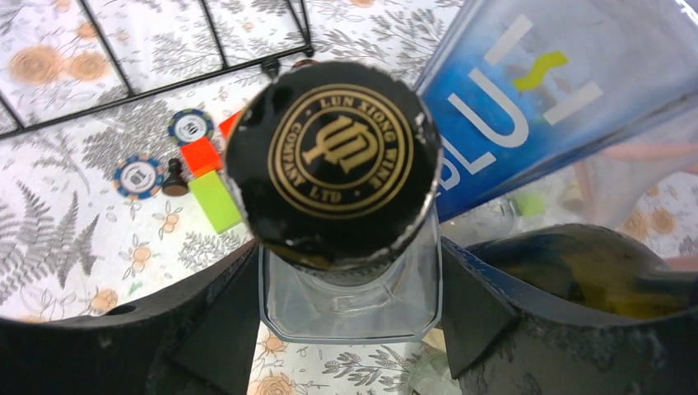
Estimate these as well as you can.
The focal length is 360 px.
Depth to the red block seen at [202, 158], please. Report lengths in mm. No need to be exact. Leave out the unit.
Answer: 306
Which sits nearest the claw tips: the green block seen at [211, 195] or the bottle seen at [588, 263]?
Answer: bottle
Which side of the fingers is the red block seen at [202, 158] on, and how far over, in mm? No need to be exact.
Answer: left by 129
